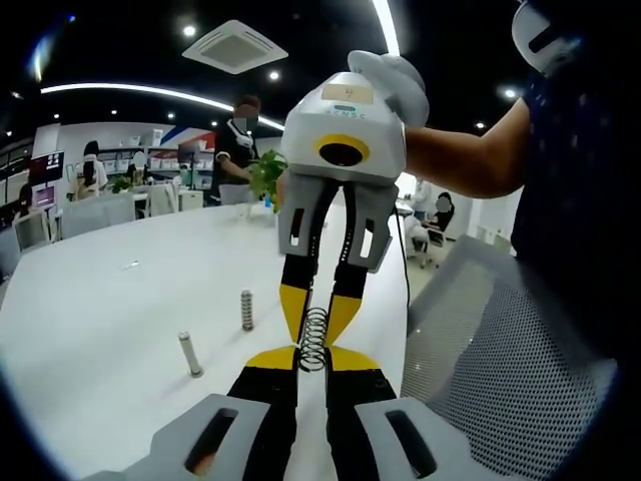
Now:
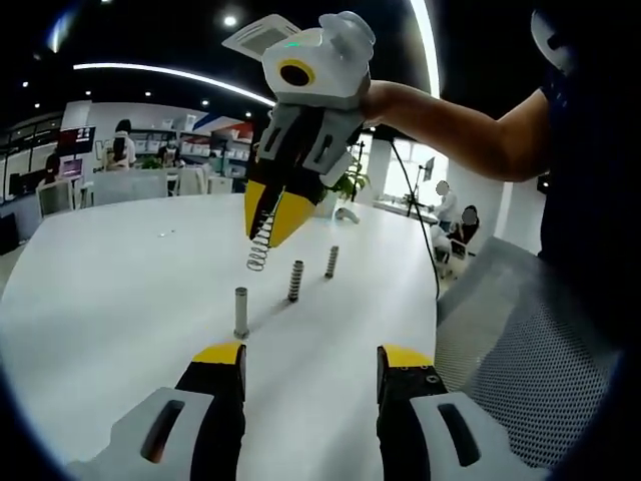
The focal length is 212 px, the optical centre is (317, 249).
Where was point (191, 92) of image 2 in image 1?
[157, 106]
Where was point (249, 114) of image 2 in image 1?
[215, 123]
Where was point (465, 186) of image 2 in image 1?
hidden
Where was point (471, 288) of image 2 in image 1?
[443, 292]
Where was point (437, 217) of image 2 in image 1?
[411, 208]
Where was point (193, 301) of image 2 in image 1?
[153, 339]
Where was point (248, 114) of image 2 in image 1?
[214, 123]
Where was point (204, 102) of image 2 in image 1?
[170, 115]
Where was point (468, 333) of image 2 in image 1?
[442, 343]
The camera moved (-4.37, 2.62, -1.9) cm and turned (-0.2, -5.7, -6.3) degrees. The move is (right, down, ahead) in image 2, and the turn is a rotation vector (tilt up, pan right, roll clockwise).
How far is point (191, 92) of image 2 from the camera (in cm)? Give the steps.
Match in image 1: (157, 106)
Lens distortion: too large to triangulate
Depth by eye ~ 314.5 cm
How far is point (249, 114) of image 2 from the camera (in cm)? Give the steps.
Match in image 1: (215, 123)
Lens distortion: too large to triangulate
Depth by eye ~ 409.0 cm
